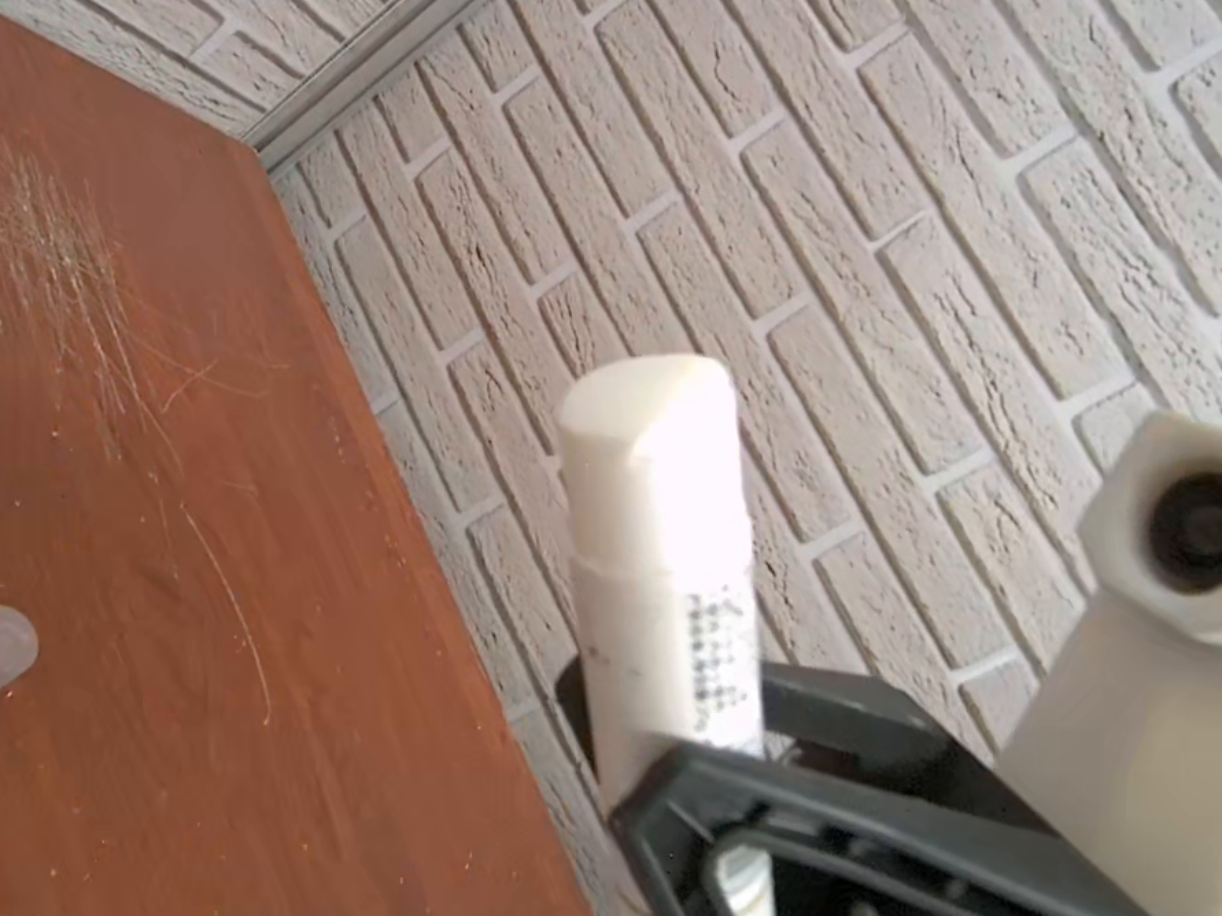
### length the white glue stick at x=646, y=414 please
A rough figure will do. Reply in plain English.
5 centimeters or so.

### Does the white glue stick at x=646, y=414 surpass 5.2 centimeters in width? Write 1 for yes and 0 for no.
0

